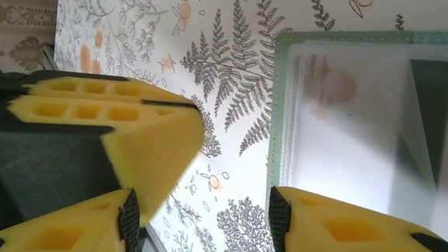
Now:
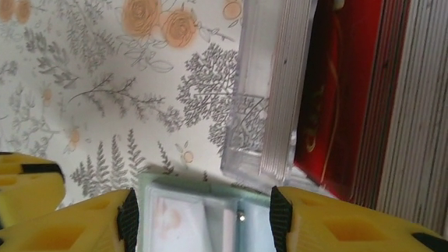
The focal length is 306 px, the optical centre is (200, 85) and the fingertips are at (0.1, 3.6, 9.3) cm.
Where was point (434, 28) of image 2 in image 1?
out of view
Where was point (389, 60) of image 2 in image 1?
out of view
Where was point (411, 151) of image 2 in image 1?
out of view
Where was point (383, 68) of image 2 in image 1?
out of view
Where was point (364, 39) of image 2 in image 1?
out of view
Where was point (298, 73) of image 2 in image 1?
out of view
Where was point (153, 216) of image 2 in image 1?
[302, 85]
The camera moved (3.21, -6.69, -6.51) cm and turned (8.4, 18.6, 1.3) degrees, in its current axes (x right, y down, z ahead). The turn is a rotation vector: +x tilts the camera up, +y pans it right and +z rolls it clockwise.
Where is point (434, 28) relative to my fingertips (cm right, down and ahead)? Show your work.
In image 1: out of view, so can't triangulate
Estimated depth ≈ 7.8 cm
Right of the camera = (x − centre x) × depth / focal length = (434 − 200) × 7.8 / 306 = 6.0 cm
Down from the camera = (y − centre y) × depth / focal length = (28 − 85) × 7.8 / 306 = -1.5 cm
Offset = (right, down, depth) − fingertips = (6.0, -1.5, 7.8) − (0.1, 3.6, 9.3) = (5.9, -5.1, -1.5) cm
Would closing now pinch that exact spot? no
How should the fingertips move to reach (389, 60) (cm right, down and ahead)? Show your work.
In image 1: out of view, so can't triangulate
Estimated depth ≈ 9.2 cm
Right of the camera = (x − centre x) × depth / focal length = (389 − 200) × 9.2 / 306 = 5.7 cm
Down from the camera = (y − centre y) × depth / focal length = (60 − 85) × 9.2 / 306 = -0.8 cm
Offset = (right, down, depth) − fingertips = (5.7, -0.8, 9.2) − (0.1, 3.6, 9.3) = (5.6, -4.4, -0.1) cm
Would closing now pinch that exact spot? no
